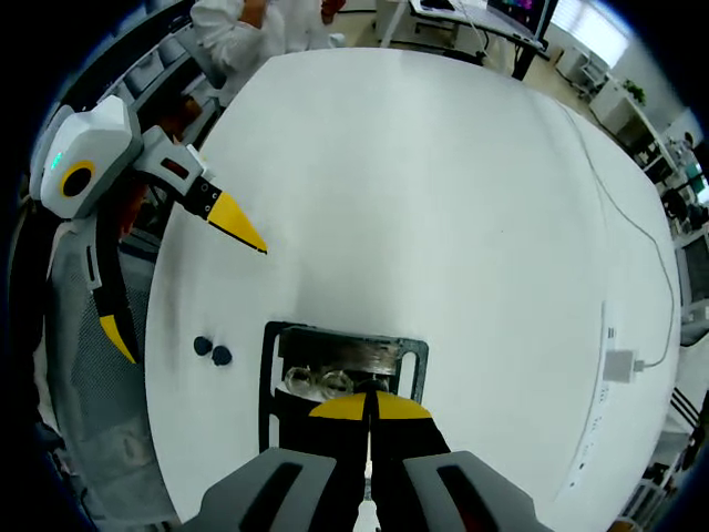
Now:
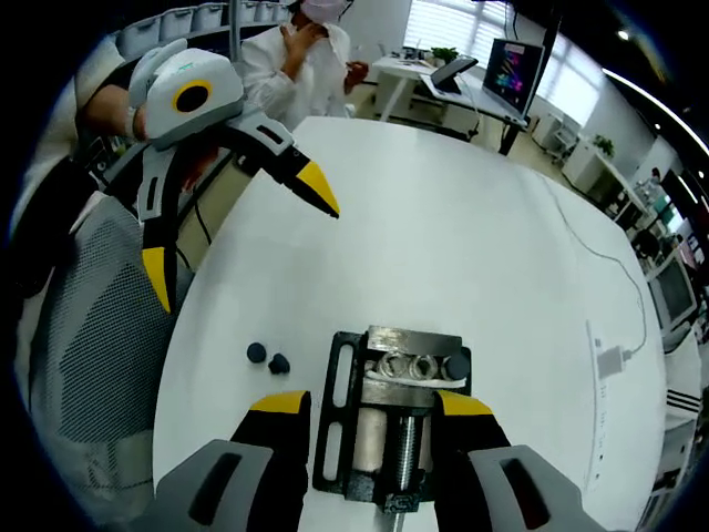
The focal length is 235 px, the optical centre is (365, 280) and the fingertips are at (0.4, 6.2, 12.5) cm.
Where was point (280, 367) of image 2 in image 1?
[223, 358]
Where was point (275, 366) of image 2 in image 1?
[217, 358]
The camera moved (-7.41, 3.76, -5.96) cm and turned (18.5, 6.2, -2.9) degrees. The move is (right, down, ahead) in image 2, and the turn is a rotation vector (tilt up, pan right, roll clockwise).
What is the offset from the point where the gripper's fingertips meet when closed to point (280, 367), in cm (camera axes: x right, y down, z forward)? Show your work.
Match in image 1: (223, 358)
Lens distortion: too large to triangulate
Depth by eye ≈ 18.1 cm
Right of the camera ≈ -7.2 cm
Down from the camera ≈ 7.3 cm
From the fingertips = (right, down, depth) − fingertips = (-7.2, 7.3, 18.1) − (0.4, 6.2, 12.5) = (-7.6, 1.1, 5.6) cm
Would closing now pinch that exact spot? no
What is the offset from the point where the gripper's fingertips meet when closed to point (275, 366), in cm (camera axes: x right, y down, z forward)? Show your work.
Match in image 1: (217, 358)
Lens distortion: too large to triangulate
Depth by eye ≈ 17.9 cm
Right of the camera ≈ -7.6 cm
Down from the camera ≈ 7.3 cm
From the fingertips = (right, down, depth) − fingertips = (-7.6, 7.3, 17.9) − (0.4, 6.2, 12.5) = (-8.0, 1.1, 5.4) cm
Would closing now pinch that exact spot? no
